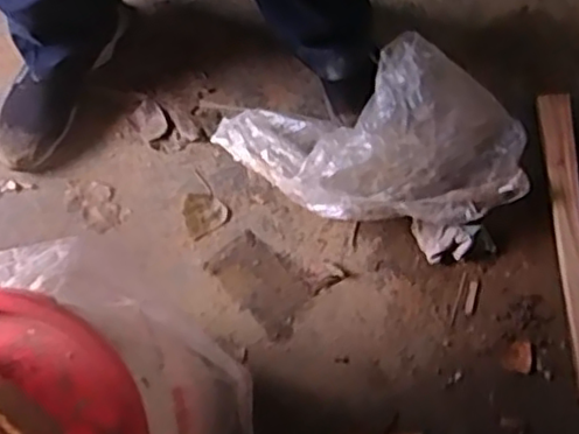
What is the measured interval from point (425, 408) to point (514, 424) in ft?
0.397

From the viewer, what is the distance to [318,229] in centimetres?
108.0

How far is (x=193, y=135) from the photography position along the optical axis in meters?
1.134

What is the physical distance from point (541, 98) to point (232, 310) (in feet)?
1.785

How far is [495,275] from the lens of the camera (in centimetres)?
106.6

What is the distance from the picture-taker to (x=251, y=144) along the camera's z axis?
106.4 cm

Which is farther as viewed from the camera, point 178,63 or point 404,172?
point 178,63

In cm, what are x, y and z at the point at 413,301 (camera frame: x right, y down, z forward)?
(17.6, 11.9, 106.2)

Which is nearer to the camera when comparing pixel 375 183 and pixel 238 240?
pixel 375 183

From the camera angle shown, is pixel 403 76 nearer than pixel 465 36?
Yes

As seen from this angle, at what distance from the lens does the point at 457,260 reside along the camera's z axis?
1.070m

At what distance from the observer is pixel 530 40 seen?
1120 millimetres

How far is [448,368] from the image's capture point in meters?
1.051

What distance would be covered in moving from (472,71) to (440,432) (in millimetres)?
520

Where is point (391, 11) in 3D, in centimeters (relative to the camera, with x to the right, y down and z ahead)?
(15.5, -31.4, 111.6)

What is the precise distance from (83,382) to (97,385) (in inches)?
0.59

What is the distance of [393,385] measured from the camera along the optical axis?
105.3 centimetres

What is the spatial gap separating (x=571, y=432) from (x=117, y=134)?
775 millimetres

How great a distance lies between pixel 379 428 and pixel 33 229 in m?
0.569

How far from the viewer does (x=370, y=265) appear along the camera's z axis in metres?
1.075

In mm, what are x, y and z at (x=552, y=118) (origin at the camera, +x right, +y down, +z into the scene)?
(386, -144, 1066)
